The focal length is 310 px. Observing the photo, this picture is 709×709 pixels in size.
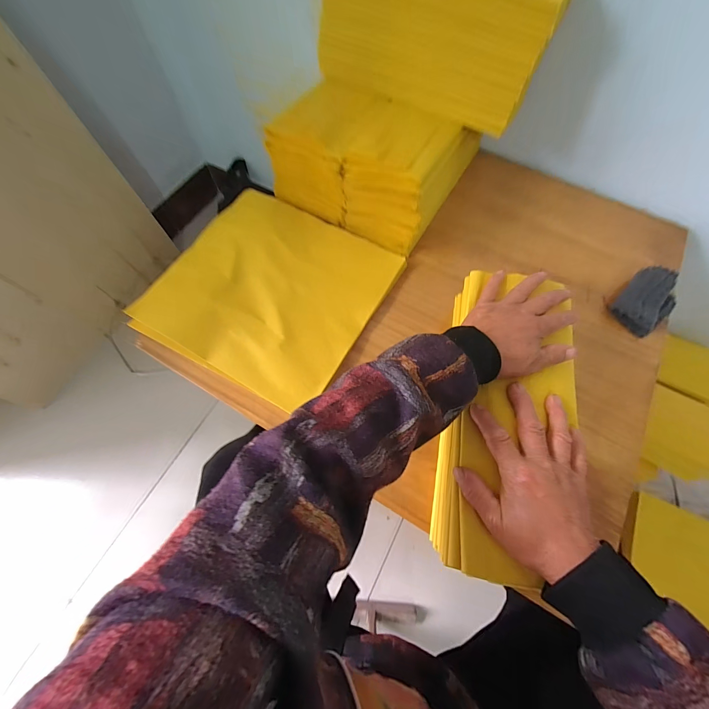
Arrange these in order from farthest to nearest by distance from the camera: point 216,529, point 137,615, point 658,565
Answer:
point 658,565 → point 216,529 → point 137,615

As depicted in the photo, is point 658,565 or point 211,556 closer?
point 211,556

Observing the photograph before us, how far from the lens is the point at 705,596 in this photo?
25.45 inches

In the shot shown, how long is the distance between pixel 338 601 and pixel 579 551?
0.319m

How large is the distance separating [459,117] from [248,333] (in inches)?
17.69

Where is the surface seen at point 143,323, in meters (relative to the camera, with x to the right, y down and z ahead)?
(-0.311, -0.046, 0.460)

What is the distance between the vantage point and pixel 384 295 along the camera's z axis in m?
0.482

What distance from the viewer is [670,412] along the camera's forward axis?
62.6 cm

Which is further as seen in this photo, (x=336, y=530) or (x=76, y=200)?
(x=76, y=200)

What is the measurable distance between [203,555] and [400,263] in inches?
17.68

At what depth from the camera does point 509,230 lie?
54.4cm

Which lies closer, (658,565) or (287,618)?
(287,618)

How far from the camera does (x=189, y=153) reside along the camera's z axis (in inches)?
40.63

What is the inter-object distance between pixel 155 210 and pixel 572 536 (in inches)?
48.64

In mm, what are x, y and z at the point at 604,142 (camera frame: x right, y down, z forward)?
(790, -668, 985)

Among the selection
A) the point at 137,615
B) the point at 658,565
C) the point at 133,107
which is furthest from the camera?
the point at 133,107

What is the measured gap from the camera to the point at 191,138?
1.018 m

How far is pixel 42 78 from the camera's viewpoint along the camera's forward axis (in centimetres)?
64.0

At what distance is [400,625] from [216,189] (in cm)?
144.3

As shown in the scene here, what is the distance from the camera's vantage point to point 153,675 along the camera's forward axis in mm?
112

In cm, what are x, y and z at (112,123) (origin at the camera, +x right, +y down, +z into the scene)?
(-63.3, -60.3, 81.5)

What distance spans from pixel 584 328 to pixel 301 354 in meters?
0.428

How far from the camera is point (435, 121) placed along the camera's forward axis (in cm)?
46.8
